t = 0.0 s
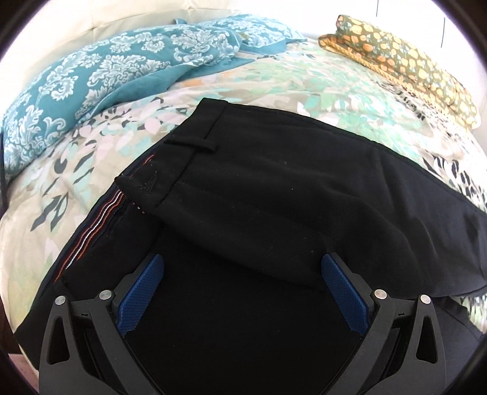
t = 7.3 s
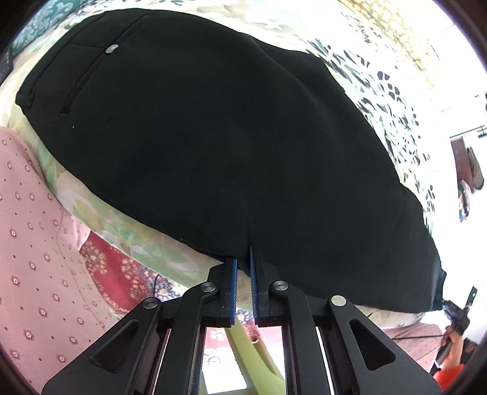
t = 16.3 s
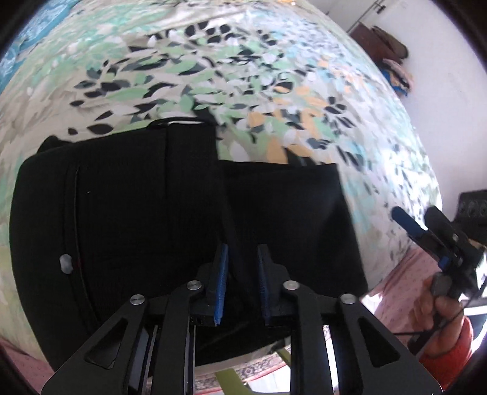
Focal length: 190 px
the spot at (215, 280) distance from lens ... 3.0 inches
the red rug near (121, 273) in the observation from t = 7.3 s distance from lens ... 18.6 inches
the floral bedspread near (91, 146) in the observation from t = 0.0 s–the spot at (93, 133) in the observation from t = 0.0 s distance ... 1.5 inches
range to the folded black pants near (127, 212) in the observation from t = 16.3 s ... 5.6 inches
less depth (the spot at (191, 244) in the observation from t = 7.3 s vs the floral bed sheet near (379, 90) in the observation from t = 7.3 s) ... the spot at (191, 244) in the observation from t = 7.3 s
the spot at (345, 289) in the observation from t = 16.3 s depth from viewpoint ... 7.6 inches
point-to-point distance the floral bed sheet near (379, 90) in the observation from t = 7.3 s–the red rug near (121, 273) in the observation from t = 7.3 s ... 34.1 inches
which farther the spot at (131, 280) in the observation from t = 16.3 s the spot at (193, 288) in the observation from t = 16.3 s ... the spot at (131, 280) in the observation from t = 16.3 s
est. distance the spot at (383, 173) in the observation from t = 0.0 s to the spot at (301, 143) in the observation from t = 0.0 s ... 3.8 inches
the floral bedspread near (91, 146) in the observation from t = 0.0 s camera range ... 7.4 inches
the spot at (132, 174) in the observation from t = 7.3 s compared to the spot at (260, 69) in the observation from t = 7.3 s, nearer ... the spot at (132, 174) in the observation from t = 7.3 s
